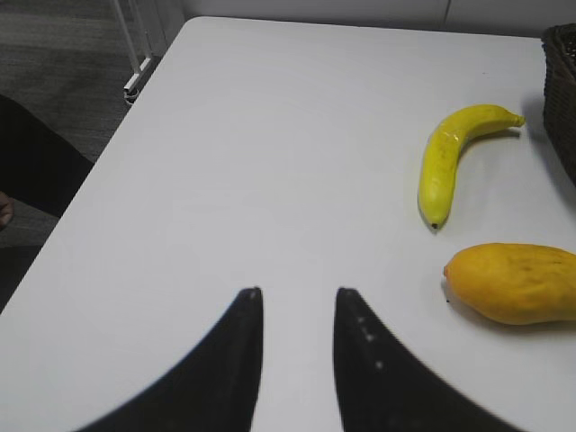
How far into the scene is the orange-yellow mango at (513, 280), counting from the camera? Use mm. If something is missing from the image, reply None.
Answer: Roughly 295 mm.
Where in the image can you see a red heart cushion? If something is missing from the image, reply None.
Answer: None
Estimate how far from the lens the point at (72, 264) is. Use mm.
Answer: Roughly 388 mm.
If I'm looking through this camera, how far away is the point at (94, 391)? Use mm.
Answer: Roughly 323 mm.
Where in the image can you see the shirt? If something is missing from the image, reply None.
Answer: None
